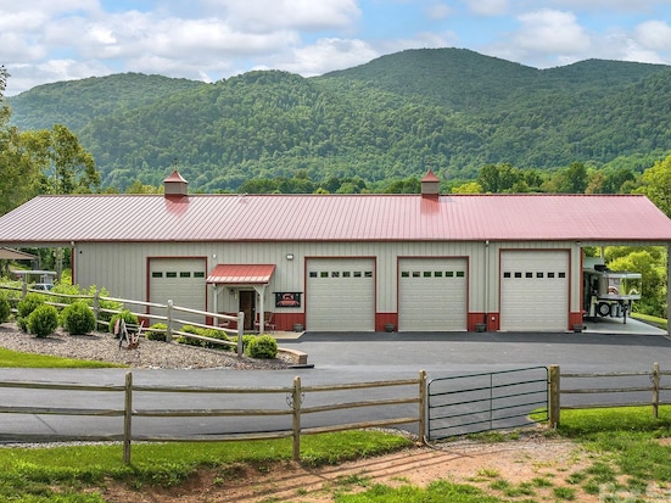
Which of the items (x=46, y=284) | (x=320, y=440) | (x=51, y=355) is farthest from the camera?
(x=46, y=284)

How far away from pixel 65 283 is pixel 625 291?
2915cm

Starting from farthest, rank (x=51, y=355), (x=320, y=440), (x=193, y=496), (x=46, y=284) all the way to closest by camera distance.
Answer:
1. (x=46, y=284)
2. (x=51, y=355)
3. (x=320, y=440)
4. (x=193, y=496)

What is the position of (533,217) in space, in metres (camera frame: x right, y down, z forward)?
(8.50, -1.46, 31.02)

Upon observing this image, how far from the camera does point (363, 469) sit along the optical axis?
10.9 meters

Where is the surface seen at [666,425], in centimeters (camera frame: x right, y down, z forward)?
(638, 335, 1388)

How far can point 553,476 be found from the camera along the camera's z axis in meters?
10.6

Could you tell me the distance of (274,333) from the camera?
28.0 meters

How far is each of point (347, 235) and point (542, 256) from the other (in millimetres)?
7834

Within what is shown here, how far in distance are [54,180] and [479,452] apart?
184ft

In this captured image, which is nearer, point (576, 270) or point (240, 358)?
point (240, 358)

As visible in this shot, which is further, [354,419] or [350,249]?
[350,249]

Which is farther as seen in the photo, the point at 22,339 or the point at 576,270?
the point at 576,270

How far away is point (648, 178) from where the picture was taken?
67705mm

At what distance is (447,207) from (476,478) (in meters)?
22.8

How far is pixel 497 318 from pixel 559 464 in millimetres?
17662

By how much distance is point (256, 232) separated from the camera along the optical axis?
29.5 m

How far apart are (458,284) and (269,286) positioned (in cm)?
752

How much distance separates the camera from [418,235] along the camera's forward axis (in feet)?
95.1

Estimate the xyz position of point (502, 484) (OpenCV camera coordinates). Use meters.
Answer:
(2.35, 3.28, 10.16)

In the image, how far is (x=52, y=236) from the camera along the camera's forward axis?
2914cm

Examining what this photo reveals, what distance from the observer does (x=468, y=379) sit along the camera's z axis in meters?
17.6

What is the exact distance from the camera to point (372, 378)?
1800cm
